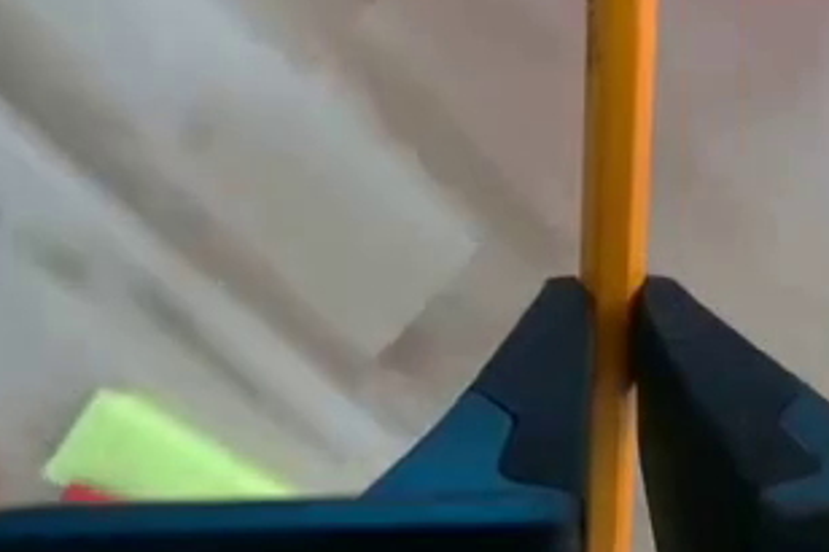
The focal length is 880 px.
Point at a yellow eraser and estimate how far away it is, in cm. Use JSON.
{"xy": [133, 451], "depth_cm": 17.2}
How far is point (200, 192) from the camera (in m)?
0.172
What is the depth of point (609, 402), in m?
0.091
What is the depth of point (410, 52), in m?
0.174
